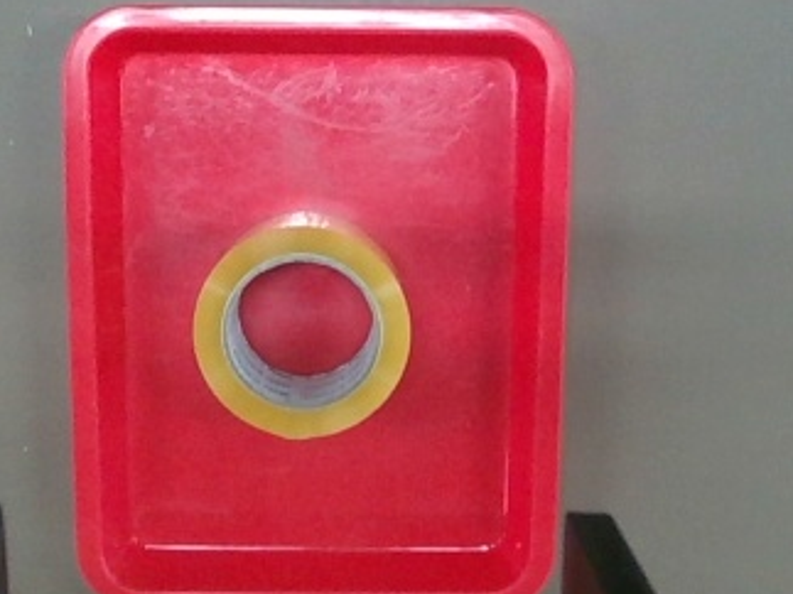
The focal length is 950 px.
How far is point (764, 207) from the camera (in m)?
0.53
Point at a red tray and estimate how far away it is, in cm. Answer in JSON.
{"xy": [403, 123], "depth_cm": 52.3}
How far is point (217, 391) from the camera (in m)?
0.49
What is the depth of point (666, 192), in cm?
52.9
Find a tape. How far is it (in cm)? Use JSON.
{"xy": [283, 403], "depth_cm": 49.5}
